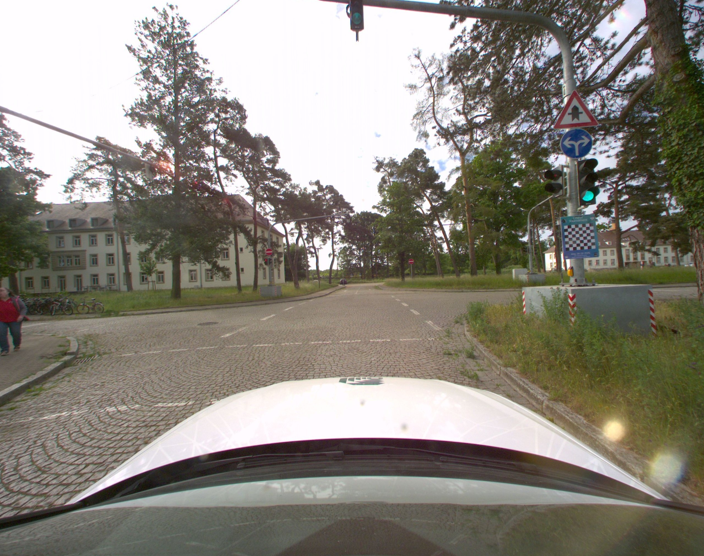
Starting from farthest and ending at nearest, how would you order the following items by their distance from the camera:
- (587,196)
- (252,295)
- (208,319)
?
(252,295) → (208,319) → (587,196)

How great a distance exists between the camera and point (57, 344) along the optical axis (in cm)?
806

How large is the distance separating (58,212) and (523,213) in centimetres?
8328

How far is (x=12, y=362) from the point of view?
6.16 m

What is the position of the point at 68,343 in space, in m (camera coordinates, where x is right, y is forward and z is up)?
(-8.50, 8.26, -1.93)

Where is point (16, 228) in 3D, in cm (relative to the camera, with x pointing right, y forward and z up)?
(-2387, 1960, 348)

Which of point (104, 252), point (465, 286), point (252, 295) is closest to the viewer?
point (465, 286)

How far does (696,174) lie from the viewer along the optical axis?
18.1 feet

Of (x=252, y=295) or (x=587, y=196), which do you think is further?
(x=252, y=295)

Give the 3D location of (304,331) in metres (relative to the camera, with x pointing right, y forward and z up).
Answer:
(-1.35, 7.75, -1.53)

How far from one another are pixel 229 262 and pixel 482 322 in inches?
1884

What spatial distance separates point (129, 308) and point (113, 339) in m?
11.3

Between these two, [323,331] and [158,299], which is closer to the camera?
[323,331]

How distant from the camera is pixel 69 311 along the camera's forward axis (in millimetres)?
17297

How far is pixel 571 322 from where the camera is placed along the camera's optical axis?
3.70 m

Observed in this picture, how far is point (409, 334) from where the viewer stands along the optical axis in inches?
270

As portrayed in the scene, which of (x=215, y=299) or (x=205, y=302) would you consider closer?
(x=205, y=302)

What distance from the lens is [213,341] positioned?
7270mm

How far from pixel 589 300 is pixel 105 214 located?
71.4 metres

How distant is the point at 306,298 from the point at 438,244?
46524 mm

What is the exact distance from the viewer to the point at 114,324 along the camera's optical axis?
39.4ft

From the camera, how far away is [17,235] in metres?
20.0

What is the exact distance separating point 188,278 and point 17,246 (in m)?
27.3
